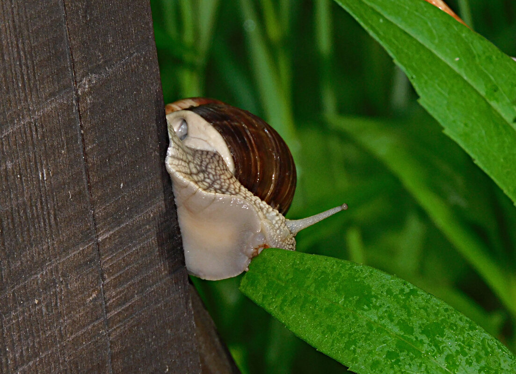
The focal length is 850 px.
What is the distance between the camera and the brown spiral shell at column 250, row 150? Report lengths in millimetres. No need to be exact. 211
